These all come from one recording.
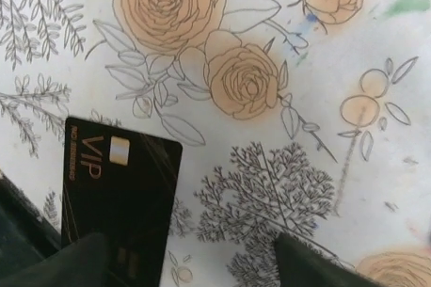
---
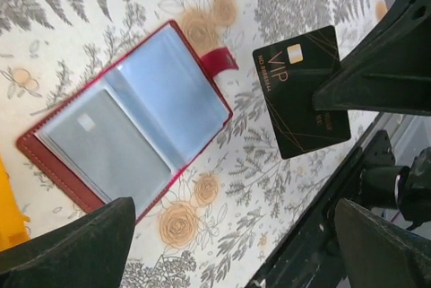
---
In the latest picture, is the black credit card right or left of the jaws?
right

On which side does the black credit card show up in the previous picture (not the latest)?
left

